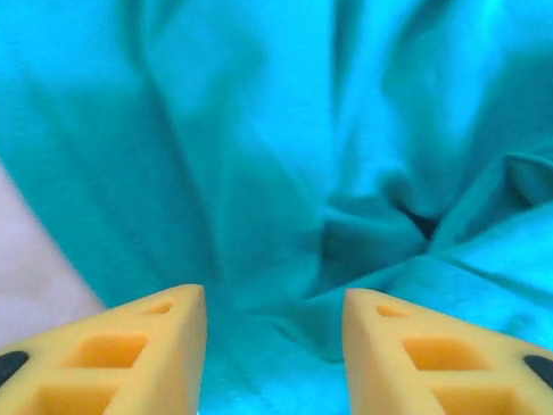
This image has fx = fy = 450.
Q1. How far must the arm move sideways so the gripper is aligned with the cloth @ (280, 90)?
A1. right: 1 mm

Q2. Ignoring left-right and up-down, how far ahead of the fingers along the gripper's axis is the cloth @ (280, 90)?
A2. around 29 mm

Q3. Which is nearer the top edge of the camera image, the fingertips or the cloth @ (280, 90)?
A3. the cloth @ (280, 90)

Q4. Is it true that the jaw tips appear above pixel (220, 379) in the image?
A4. yes

